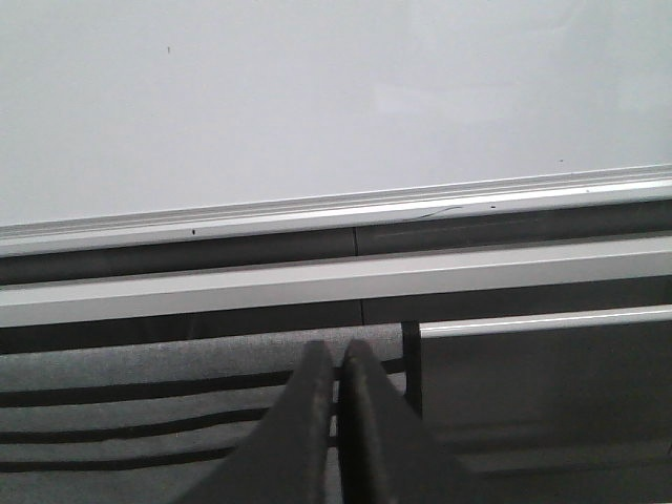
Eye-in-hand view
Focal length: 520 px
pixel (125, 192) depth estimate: 284 mm
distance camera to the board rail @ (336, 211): 290 mm
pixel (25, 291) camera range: 331 mm
